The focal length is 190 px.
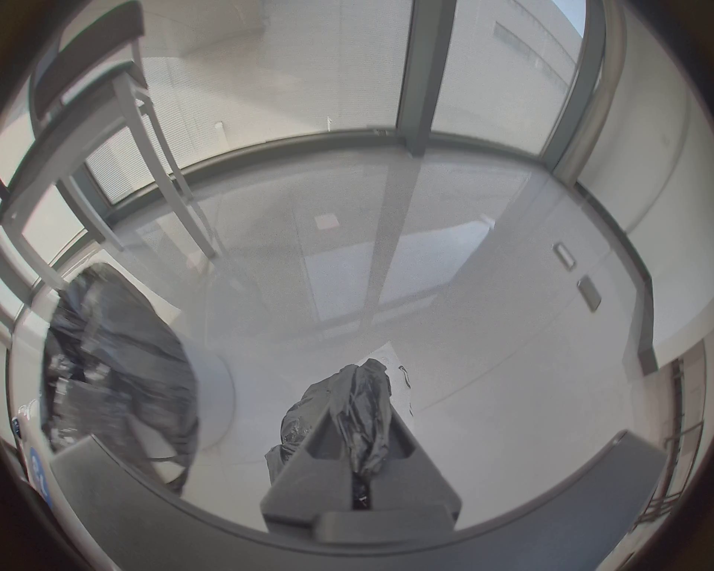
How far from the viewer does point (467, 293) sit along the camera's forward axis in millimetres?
385

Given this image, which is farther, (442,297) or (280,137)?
(280,137)

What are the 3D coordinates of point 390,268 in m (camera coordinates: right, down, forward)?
(0.073, -0.037, 0.408)

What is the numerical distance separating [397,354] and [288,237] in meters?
0.356

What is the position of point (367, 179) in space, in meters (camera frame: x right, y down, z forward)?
(0.037, -0.358, 0.597)

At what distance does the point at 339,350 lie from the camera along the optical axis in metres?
0.317

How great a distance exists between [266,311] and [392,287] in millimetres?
252

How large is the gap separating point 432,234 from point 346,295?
0.284 meters

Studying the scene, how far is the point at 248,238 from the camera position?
17.33 inches

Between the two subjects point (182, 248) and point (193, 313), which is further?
point (182, 248)

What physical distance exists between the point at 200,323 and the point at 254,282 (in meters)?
0.142

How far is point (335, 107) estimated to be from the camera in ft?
1.987

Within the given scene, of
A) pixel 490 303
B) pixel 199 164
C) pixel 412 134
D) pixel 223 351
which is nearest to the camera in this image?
pixel 223 351

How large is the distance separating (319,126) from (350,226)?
1.845 feet

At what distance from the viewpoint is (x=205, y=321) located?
0.324 metres

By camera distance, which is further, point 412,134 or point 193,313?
point 412,134

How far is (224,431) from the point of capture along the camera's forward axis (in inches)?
9.05

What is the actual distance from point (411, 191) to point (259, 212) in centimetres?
46.8

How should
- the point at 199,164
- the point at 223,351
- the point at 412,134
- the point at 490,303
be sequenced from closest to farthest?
the point at 223,351 → the point at 490,303 → the point at 199,164 → the point at 412,134

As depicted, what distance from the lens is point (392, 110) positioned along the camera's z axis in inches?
26.31

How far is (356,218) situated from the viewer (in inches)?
19.19

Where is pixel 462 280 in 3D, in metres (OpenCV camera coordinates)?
(0.241, -0.014, 0.403)

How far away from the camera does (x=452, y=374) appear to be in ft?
0.981
